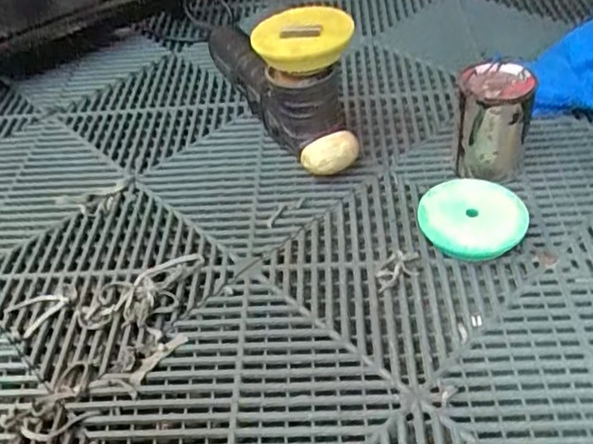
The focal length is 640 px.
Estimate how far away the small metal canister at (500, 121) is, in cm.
65.2
